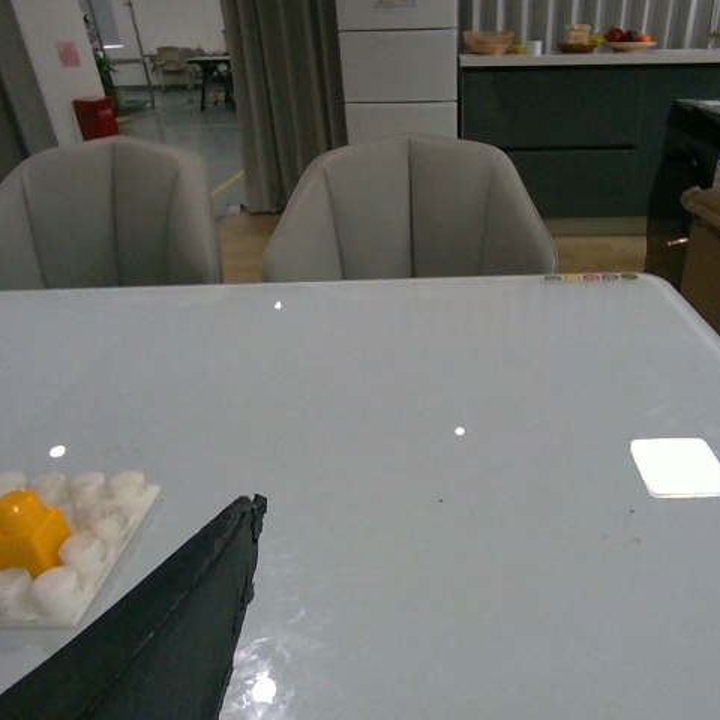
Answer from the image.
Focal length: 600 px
Q: Where is the block at (x=3, y=531) vertically relative to where my hand is pointing, in the wrist camera image? A rough figure will do. Use a full sentence.
A: In the eye-in-hand camera, the up/down gap between the gripper's aim and the block at (x=3, y=531) is 21 cm down.
Q: From the camera, how far is the block at (x=3, y=531)? A rough figure will do. Use a full sentence.
A: Looking through the camera, the block at (x=3, y=531) is about 38 cm away.
Q: hmm, the block at (x=3, y=531)... left of my hand or right? Use a full sentence.
A: To grasp the block at (x=3, y=531), the jaws have to slide left.
